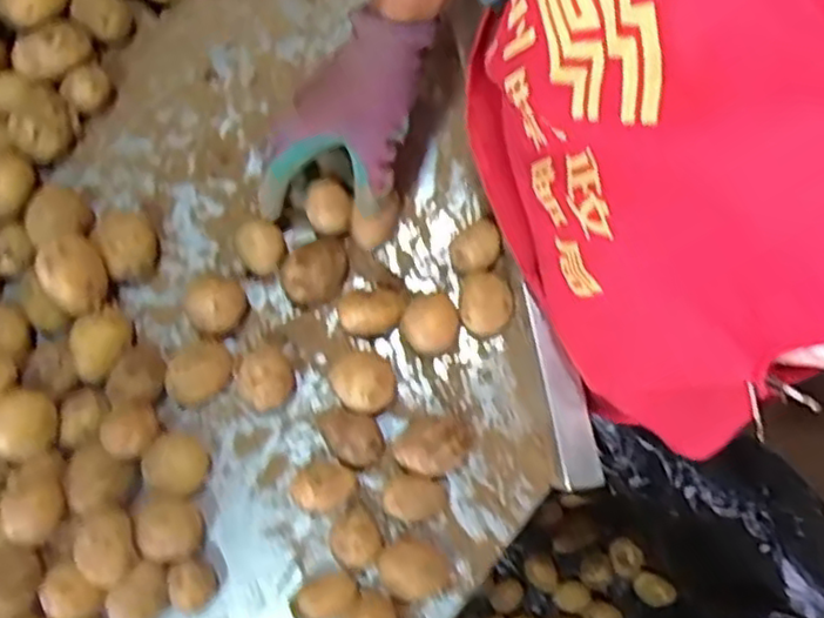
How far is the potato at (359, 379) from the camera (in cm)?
53.6
